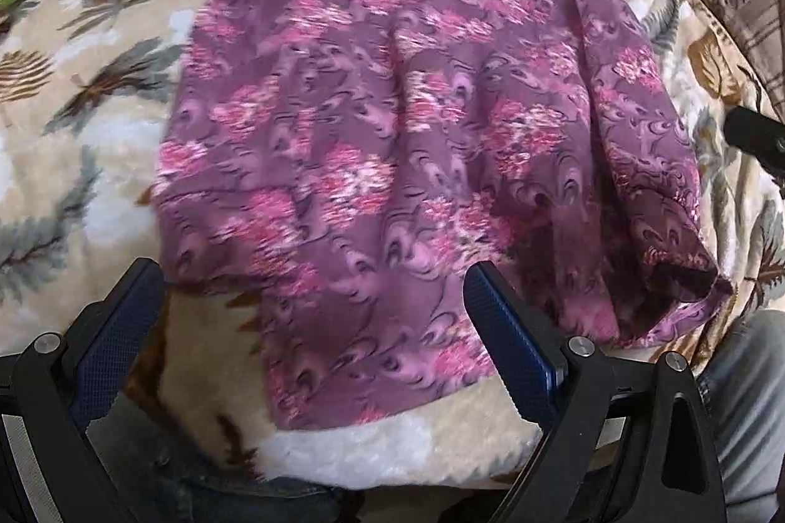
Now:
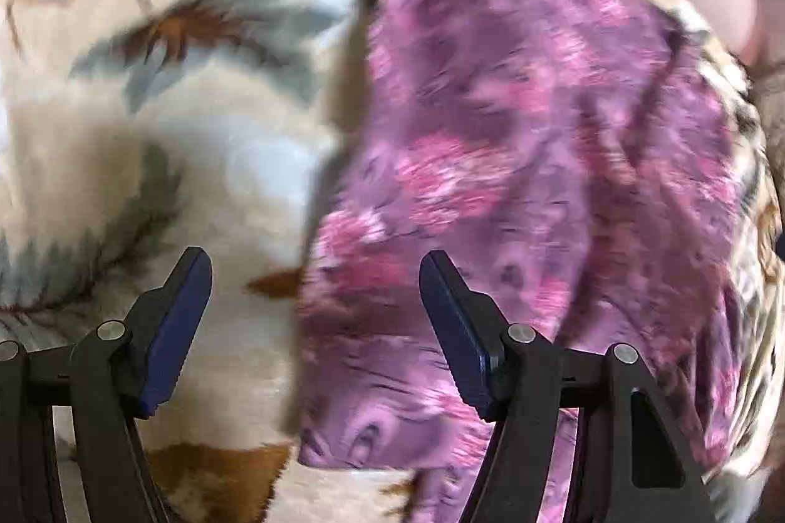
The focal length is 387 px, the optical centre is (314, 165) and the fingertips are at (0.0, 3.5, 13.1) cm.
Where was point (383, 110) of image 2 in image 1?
[193, 84]
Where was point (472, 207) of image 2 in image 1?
[263, 117]
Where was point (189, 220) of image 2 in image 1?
[105, 177]
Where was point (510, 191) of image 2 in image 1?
[280, 96]
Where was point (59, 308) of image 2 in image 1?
[47, 247]
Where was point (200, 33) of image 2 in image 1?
[109, 85]
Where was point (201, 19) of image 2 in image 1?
[109, 78]
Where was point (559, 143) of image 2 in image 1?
[340, 55]
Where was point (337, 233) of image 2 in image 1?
[168, 155]
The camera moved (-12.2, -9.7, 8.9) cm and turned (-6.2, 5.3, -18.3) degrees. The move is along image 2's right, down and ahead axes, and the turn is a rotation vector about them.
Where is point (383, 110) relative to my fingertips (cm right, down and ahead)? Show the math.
Same point in image 1: (193, 84)
Lens distortion: small
Corrected for the turn = (193, 84) rotated by (6.2, -5.3, 18.3) degrees = (189, -6)
Shift in x = 189 - 383 = -194 px
Pixels from centre = 189 - 314 = -125 px
Depth = (focal length * move right - pixels from centre * move ahead) / shift = (387 * (-12.2) - (-125) * 8.9) / (-194) = (-4721.4 - (-1112.5)) / (-194) = -3608.9 / (-194) = 18.6 cm
Right of the camera = (x - centre x) * depth / focal length = (383 - 314) * 18.6 / 387 = 3.3 cm
Down from the camera = (y - centre y) * depth / focal length = (110 - 165) * 18.6 / 387 = -2.6 cm
From the fingertips = (right, down, depth) - fingertips = (3.3, -2.6, 18.6) - (0.0, 3.5, 13.1) = (3.3, -6.1, 5.5) cm
Between the fingers? no
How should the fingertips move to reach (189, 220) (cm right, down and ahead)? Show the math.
Same point in image 1: (105, 177)
Lens distortion: too large to triangulate
Depth ~ 15.7 cm
Right of the camera ~ -5.3 cm
Down from the camera ~ 2.3 cm
From the fingertips = (right, down, depth) - fingertips = (-5.3, 2.3, 15.7) - (0.0, 3.5, 13.1) = (-5.3, -1.2, 2.6) cm
Between the fingers? no
